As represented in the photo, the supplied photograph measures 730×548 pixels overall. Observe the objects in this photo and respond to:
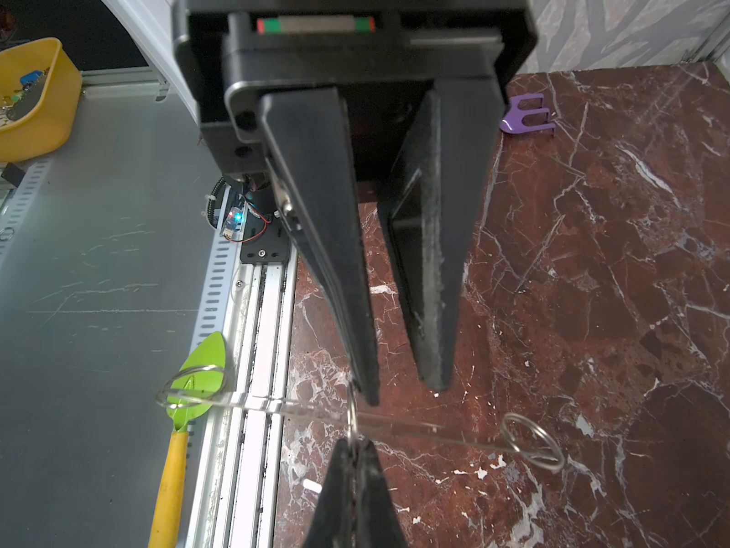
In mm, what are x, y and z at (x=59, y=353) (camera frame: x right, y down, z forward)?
(-411, 100, 394)

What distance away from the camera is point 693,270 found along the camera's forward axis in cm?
41.8

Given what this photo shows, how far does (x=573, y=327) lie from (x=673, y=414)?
121 mm

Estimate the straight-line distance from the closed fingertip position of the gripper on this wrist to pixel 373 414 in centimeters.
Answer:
28.4

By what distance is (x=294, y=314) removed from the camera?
40.8 centimetres

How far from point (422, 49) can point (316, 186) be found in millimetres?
46

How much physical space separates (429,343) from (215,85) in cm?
9.3

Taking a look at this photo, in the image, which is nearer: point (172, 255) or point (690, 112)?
point (172, 255)

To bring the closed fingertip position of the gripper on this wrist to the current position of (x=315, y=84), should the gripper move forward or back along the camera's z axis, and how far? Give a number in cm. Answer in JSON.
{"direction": "back", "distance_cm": 1.8}

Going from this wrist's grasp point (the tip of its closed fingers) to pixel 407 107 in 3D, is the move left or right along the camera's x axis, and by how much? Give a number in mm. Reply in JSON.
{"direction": "right", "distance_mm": 18}

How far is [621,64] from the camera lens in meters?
0.63

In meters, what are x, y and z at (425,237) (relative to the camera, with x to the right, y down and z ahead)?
(0.017, -0.010, 0.090)

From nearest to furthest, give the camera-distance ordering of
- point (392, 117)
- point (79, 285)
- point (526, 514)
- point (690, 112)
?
point (392, 117) < point (526, 514) < point (79, 285) < point (690, 112)

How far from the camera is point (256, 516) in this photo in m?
0.32

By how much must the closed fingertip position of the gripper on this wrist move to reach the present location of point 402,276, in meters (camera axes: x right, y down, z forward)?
(0.019, -0.050, 0.022)

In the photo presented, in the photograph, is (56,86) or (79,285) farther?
(56,86)

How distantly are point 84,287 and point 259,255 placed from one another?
0.27 meters

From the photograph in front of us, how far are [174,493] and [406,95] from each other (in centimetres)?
40.2

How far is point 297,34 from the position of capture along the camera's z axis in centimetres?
7.7

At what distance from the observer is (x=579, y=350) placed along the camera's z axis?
1.253ft

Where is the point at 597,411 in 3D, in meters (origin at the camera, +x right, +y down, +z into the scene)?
(0.257, 0.143, 0.355)

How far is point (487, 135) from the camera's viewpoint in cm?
8.5

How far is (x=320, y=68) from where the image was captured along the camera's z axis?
2.99 inches

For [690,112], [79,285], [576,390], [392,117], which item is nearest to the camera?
[392,117]

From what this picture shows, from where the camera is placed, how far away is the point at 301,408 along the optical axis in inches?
14.25

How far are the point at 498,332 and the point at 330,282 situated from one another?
363mm

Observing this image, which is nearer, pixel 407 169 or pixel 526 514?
pixel 407 169
